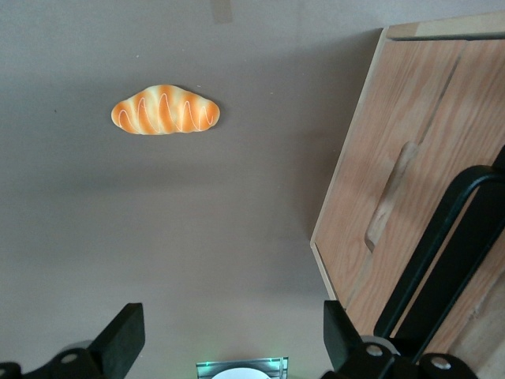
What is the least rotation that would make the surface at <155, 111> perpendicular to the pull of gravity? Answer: Approx. 6 deg.
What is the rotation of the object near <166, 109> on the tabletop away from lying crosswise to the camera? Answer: Approx. 4 deg.
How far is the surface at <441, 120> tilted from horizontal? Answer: Approx. 89 deg.
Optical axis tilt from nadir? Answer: Approx. 25 deg.
